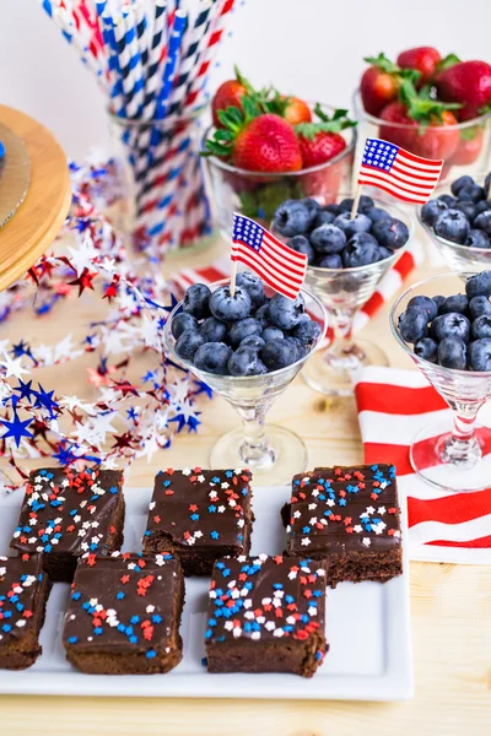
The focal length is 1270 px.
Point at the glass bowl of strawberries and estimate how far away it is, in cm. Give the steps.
Pixel: (273, 151)
Edges: (205, 157), (355, 144)
Apparent size = √((355 - 205)² + (157 - 144)²) = 151 px
True size ≈ 9.1 cm
Depth = focal length · true size / apparent size = 1270 · 9.1 / 151 = 76.5 cm
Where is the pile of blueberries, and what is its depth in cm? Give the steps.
Pixel: (242, 329)
Edges: (171, 325), (319, 333)
Apparent size = √((319 - 171)² + (333 - 325)²) = 148 px
True size ≈ 7.4 cm
Depth = focal length · true size / apparent size = 1270 · 7.4 / 148 = 63.5 cm
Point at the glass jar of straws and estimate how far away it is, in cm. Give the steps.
Pixel: (160, 183)
Edges: (151, 120), (168, 250)
Apparent size = √((168 - 151)² + (250 - 120)²) = 131 px
True size ≈ 8.6 cm
Depth = focal length · true size / apparent size = 1270 · 8.6 / 131 = 83.4 cm
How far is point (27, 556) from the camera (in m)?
0.614
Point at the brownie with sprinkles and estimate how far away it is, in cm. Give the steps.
Pixel: (266, 616)
Edges: (206, 655), (324, 577)
Apparent size = √((324 - 206)² + (655 - 577)²) = 141 px
True size ≈ 6.5 cm
Depth = focal length · true size / apparent size = 1270 · 6.5 / 141 = 58.5 cm
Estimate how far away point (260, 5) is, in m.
0.916
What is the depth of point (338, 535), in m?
0.614
